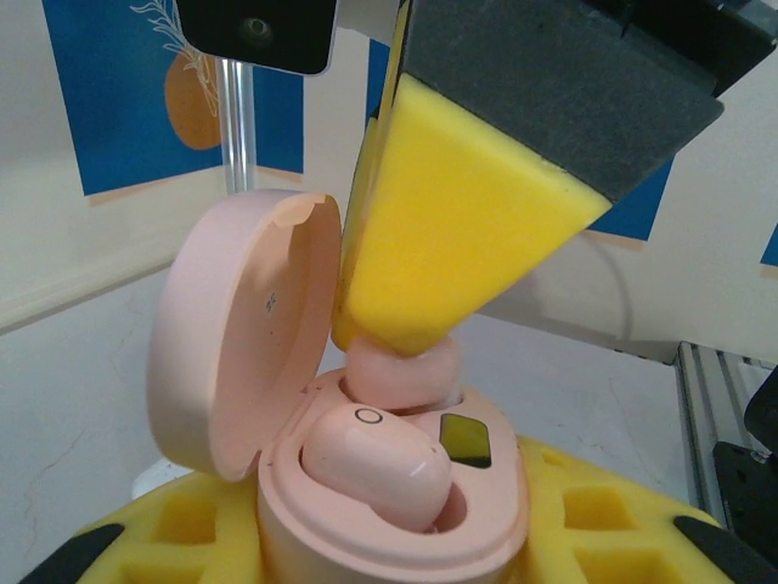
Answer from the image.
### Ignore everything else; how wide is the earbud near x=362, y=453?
1.3 cm

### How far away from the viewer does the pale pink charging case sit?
6.7 cm

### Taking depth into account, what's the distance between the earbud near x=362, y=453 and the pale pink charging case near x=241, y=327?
2.4 cm

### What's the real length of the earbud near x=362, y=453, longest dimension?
2.1 cm

